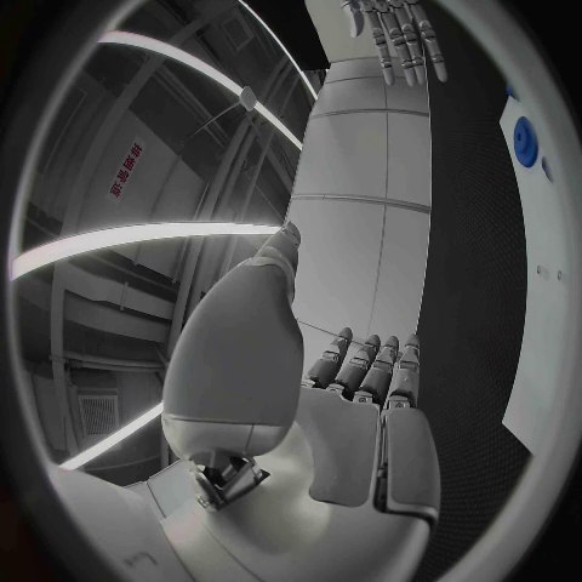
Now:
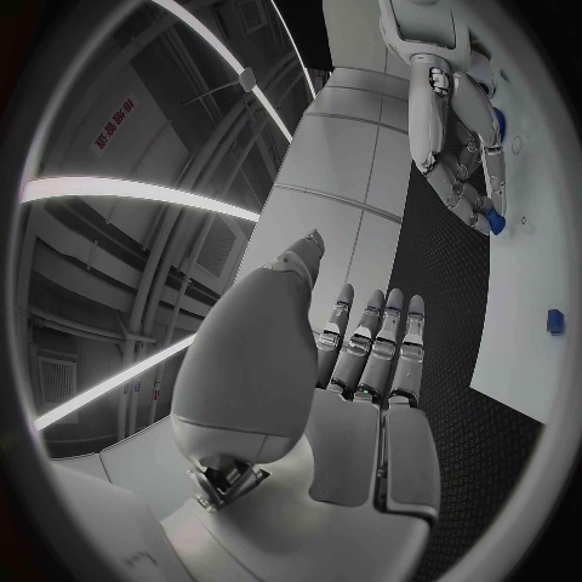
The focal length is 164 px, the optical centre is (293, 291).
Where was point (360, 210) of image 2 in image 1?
[382, 206]
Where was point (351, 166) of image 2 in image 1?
[366, 162]
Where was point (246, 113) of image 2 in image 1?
[252, 130]
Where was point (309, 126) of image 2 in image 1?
[317, 129]
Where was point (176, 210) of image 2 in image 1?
[199, 239]
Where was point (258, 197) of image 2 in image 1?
[279, 212]
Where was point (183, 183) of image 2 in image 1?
[202, 213]
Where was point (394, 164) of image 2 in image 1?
[409, 149]
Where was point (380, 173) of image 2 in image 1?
[396, 163]
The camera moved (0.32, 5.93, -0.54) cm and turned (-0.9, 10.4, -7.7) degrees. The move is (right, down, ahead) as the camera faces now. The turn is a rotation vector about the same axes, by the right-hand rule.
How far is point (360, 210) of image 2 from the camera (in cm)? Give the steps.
Match in image 1: (382, 206)
Lens distortion: too large to triangulate
Depth by eye ≈ 107.3 cm
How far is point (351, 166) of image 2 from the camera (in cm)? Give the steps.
Match in image 1: (366, 162)
Lens distortion: too large to triangulate
Depth by eye ≈ 113.5 cm
